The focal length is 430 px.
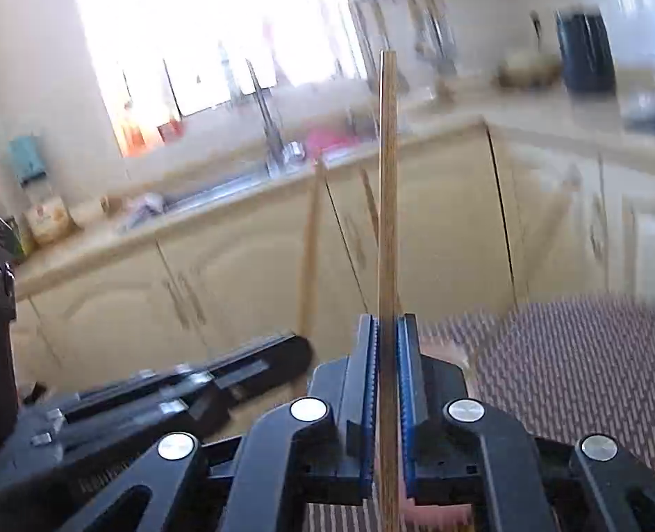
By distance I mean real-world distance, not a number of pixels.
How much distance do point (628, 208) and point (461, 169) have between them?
1.585 ft

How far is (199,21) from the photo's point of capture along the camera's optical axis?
4.484 feet

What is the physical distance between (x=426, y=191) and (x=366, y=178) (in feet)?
0.532

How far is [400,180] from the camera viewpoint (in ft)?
3.301

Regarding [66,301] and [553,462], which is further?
[66,301]

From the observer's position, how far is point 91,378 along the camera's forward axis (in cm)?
105.2

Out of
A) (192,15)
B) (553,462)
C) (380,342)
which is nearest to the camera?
(553,462)

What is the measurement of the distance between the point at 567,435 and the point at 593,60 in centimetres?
97.7

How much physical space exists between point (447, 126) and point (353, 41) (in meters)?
0.646

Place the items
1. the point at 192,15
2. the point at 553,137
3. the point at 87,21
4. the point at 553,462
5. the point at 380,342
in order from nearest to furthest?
the point at 553,462
the point at 380,342
the point at 553,137
the point at 87,21
the point at 192,15

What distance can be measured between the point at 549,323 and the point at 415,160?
2.232 feet

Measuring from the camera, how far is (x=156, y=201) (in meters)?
1.293

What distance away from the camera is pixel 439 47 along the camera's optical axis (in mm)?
1431

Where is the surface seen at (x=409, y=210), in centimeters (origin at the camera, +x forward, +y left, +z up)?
(103.8, -20.3, 13.7)

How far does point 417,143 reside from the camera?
38.52 inches

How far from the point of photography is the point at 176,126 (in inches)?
55.94

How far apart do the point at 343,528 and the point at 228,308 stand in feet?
2.673

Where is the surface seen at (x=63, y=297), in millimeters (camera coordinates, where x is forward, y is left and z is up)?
(969, 699, -101)

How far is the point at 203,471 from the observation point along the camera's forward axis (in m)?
0.070

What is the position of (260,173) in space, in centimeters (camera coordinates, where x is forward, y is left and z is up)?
(122.3, 19.9, 26.6)

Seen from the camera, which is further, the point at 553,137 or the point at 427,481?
the point at 553,137

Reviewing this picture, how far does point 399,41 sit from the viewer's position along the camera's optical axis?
1411 millimetres
